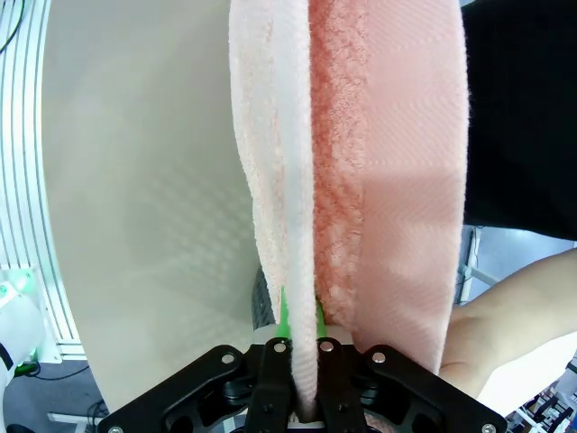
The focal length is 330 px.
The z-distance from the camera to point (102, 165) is 16.2 in.
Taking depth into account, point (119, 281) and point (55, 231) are 5.2 in apart.
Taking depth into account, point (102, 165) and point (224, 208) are 7.6 in apart.
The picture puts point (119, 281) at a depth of 18.0 in.
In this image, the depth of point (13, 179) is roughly 18.9 in.
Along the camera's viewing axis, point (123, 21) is 14.3 in out.
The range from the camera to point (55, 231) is 16.2 in.
